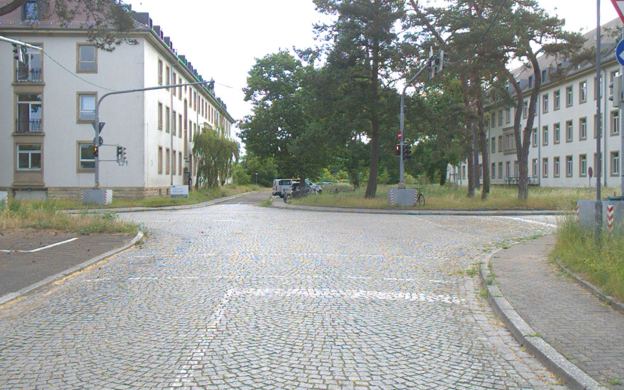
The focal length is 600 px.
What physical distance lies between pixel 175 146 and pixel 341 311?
50656 mm

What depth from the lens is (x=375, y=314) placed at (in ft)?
22.9

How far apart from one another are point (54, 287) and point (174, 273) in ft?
6.08

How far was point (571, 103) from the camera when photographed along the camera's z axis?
6257 centimetres

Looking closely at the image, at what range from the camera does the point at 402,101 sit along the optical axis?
36.3 m

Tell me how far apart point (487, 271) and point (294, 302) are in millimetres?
3978

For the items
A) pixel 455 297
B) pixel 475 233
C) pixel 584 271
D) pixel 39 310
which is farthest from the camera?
pixel 475 233

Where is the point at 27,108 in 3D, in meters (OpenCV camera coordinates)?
(-22.02, -6.34, 46.20)

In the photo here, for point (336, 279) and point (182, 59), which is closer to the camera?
point (336, 279)

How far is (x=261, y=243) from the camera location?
14701 millimetres

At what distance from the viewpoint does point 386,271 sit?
10.3 m

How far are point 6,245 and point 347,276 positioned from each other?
849 centimetres

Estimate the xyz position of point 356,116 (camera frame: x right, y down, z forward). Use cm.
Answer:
(274, -456, 3655)

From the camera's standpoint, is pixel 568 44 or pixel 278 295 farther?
pixel 568 44

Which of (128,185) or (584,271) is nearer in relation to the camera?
(584,271)

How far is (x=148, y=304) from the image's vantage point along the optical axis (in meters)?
7.44

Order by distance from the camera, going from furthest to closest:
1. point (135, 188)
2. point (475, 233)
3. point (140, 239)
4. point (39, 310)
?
point (135, 188) > point (475, 233) > point (140, 239) > point (39, 310)

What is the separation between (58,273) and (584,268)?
8559 mm

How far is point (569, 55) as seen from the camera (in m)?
30.1

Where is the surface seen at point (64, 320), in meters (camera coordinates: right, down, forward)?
(-2.77, 1.33, 6.73)

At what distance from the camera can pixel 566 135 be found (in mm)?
63299

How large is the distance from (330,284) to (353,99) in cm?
2949

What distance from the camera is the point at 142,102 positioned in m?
44.2
